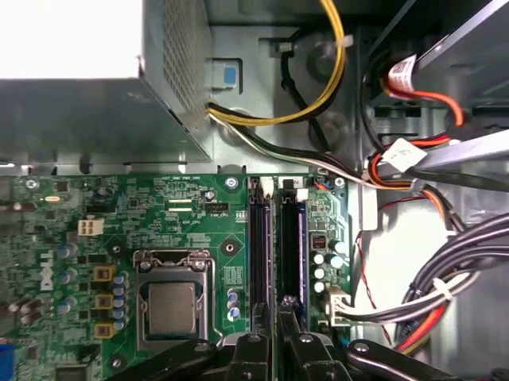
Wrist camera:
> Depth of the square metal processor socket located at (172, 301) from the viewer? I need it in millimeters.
Approx. 203 millimeters
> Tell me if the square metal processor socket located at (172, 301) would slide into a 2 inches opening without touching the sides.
Yes
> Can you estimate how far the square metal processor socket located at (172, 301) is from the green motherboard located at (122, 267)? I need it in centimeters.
Approx. 4 centimeters
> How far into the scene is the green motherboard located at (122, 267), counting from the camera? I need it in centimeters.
Approx. 21 centimeters
